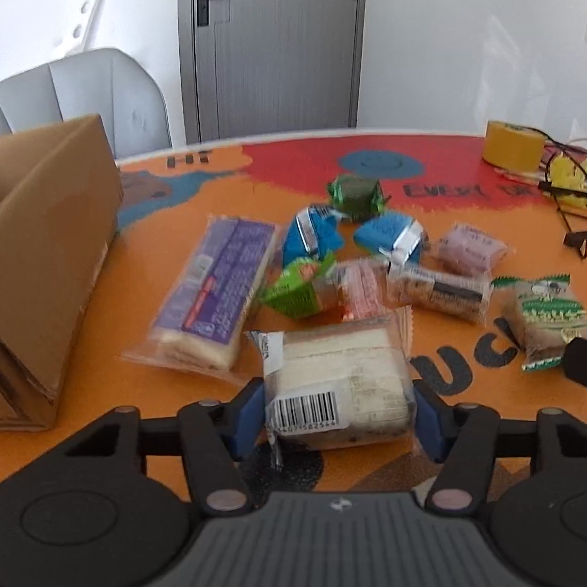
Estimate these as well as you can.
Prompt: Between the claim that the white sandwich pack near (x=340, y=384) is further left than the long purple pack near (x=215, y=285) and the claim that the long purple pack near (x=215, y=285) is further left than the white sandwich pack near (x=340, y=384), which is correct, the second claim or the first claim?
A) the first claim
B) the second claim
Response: B

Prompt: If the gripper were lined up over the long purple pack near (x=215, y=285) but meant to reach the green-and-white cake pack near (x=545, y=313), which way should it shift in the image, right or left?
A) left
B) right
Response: B

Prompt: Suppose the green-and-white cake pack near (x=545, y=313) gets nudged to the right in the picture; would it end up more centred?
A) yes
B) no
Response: B

